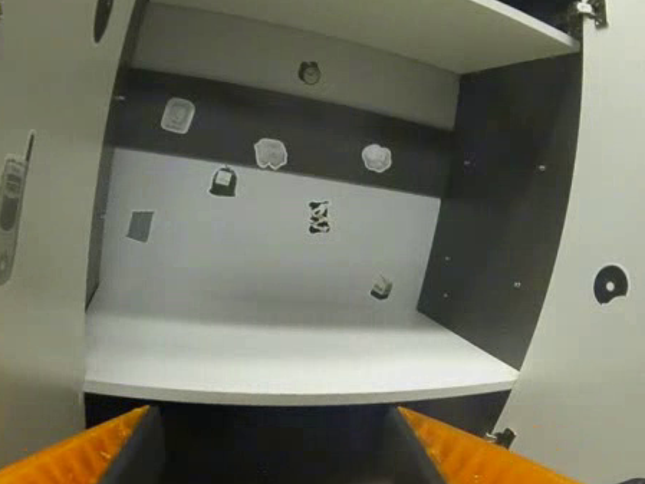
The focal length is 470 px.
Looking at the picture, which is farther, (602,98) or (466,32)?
(466,32)

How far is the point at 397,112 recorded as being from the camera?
601 mm

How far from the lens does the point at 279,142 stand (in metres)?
0.551

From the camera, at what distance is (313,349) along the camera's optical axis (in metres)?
0.467

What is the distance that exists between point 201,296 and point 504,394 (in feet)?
1.271

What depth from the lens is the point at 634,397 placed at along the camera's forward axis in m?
0.308

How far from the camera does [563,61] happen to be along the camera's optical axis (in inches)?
17.32

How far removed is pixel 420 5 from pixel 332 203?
0.993 ft

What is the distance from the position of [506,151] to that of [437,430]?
0.488 meters

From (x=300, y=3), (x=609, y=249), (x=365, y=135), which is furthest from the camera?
(x=365, y=135)

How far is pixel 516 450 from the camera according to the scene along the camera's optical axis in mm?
416

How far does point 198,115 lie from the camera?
50.7 cm

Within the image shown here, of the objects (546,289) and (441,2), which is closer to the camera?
(441,2)

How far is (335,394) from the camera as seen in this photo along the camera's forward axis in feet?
1.243

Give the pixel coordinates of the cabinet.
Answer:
(295, 354)

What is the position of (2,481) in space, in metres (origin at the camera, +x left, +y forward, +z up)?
(0.077, 0.078, -0.070)

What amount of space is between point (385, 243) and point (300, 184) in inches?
6.24

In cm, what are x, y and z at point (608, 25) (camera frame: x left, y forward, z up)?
(-31.2, 36.6, 25.1)
